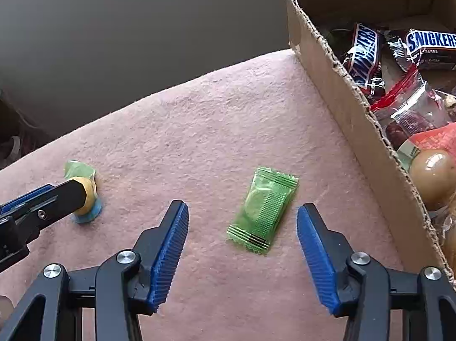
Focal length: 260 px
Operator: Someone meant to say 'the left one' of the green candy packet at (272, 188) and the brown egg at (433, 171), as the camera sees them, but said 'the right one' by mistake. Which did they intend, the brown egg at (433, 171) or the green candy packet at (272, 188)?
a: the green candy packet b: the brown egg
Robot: a
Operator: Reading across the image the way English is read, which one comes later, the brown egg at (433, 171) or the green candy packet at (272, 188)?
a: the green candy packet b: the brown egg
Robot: b
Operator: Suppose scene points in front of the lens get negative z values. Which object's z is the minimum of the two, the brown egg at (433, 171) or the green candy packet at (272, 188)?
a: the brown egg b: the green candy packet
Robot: b
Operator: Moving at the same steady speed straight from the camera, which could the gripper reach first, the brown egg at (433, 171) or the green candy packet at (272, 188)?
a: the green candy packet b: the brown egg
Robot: b
